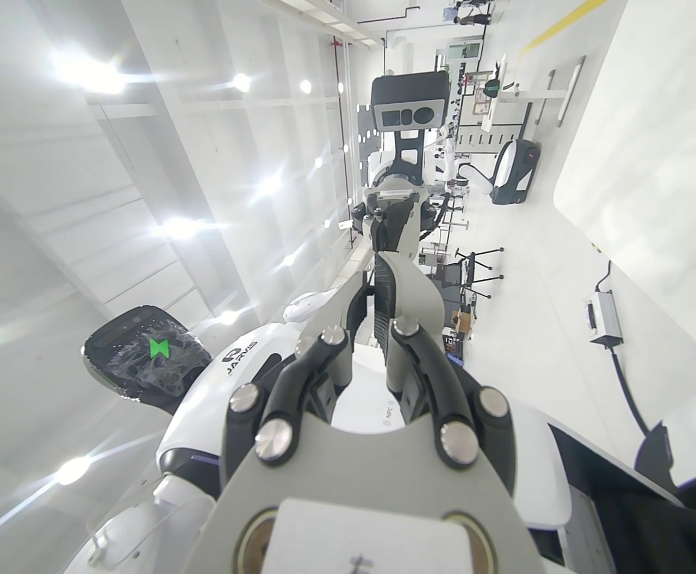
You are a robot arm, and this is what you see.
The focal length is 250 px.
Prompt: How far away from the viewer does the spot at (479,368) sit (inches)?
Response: 148.2

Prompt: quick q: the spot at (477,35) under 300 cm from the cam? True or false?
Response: False

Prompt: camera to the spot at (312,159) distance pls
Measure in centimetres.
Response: 619.8

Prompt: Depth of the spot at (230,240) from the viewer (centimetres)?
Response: 425.7

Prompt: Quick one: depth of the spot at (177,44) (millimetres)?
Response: 3198

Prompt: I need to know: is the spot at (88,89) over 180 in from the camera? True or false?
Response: False

